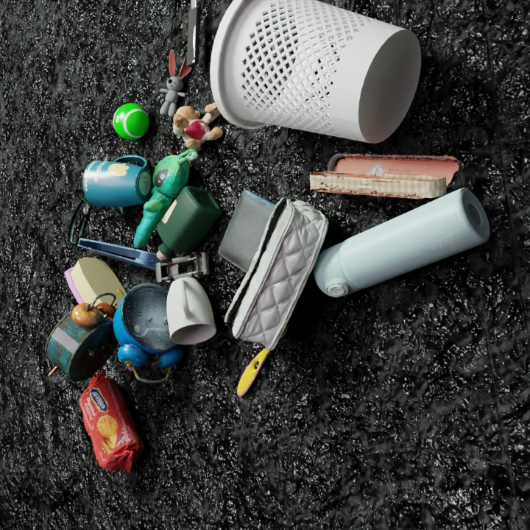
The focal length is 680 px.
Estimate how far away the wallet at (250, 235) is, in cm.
100.4
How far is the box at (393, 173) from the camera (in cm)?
83.6
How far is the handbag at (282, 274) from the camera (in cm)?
90.3
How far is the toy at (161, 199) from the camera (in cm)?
113.1
